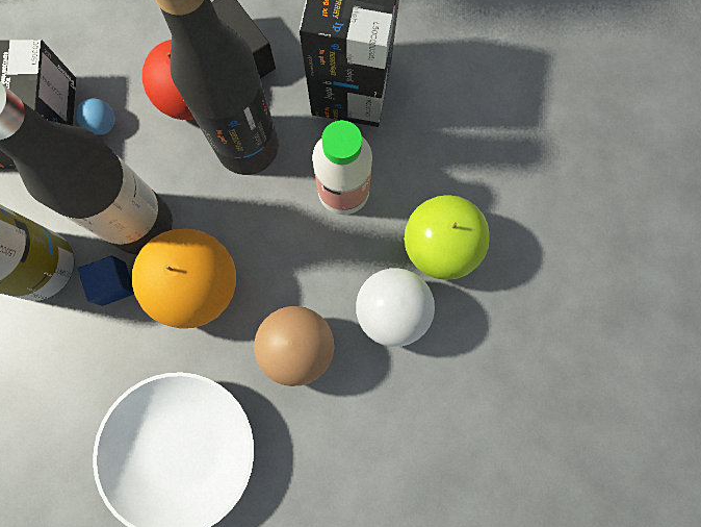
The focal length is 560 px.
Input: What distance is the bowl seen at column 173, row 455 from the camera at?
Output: 48.0 centimetres
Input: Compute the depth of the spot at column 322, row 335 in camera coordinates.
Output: 45.1 centimetres
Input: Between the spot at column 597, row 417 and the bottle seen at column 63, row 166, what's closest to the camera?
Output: The bottle seen at column 63, row 166
